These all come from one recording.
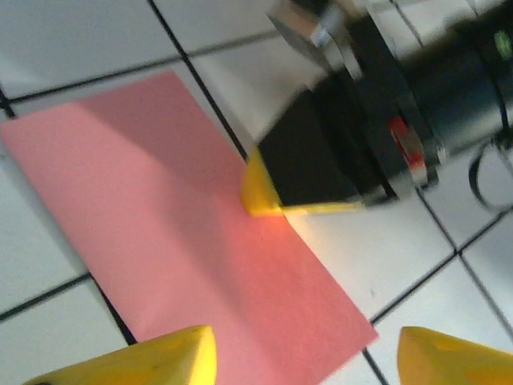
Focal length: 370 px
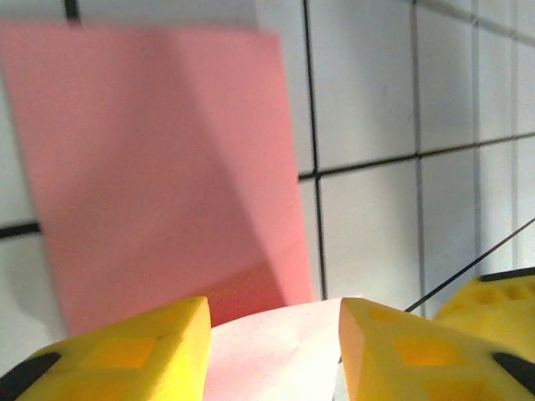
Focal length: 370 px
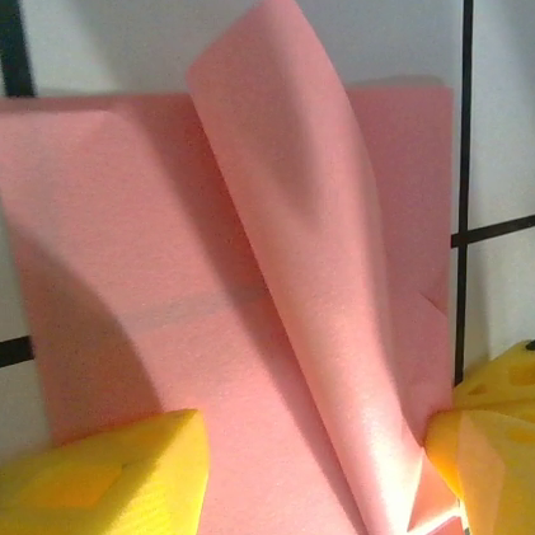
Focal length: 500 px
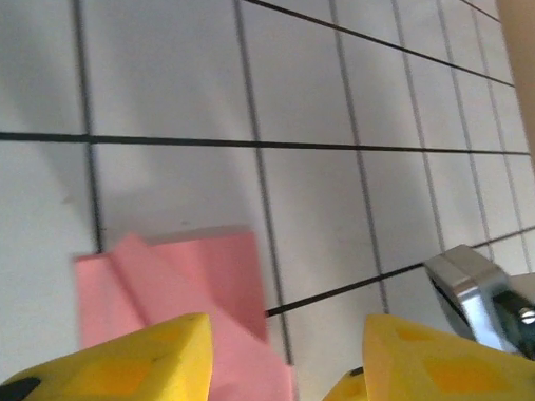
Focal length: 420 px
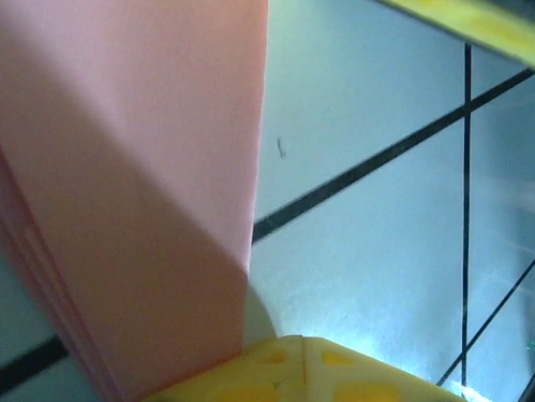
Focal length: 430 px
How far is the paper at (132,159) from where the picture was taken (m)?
0.06 metres.

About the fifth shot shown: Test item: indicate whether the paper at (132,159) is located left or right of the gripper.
Left.

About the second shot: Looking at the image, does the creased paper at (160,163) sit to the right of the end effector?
No.

